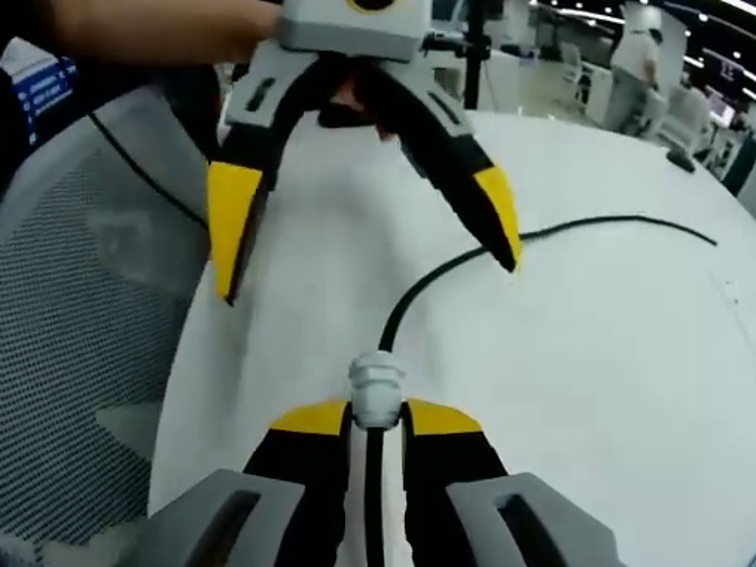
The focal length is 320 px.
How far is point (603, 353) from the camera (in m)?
0.171
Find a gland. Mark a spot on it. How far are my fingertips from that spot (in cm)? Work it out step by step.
Where the fingertips would meet: at (372, 393), depth ~ 12.5 cm
Gland: at (377, 393), depth ~ 10.9 cm
Forward = object depth - fingertip depth = 10.9 - 12.5 = -1.6 cm
Right of the fingertips ~ 0.1 cm
Down from the fingertips ~ -0.8 cm
Straight-line distance = sqrt(forward**2 + right**2 + down**2) = sqrt((-1.6)**2 + 0.1**2 + (-0.8)**2) = 1.8 cm
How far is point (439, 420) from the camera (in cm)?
8.7
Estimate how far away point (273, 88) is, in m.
0.129
